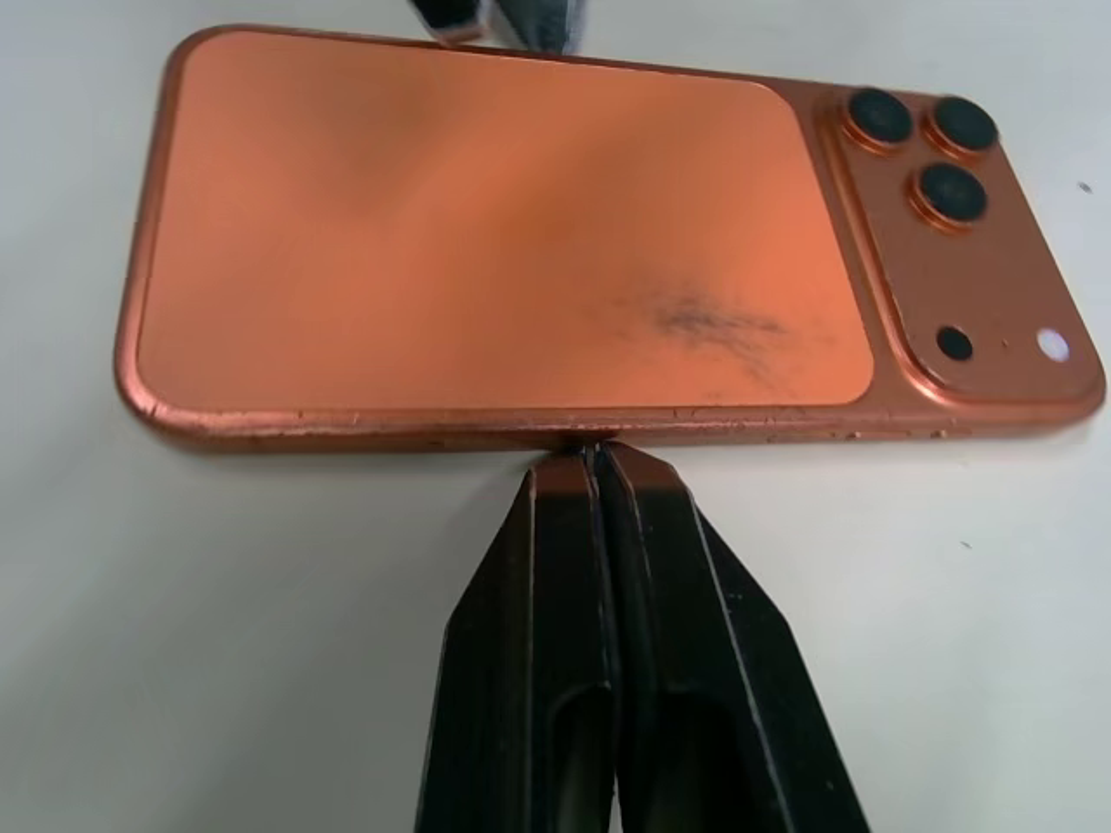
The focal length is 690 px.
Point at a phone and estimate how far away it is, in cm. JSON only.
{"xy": [407, 243], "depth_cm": 9.8}
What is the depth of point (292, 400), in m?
0.088
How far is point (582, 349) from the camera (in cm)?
9.8
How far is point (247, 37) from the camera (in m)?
0.105
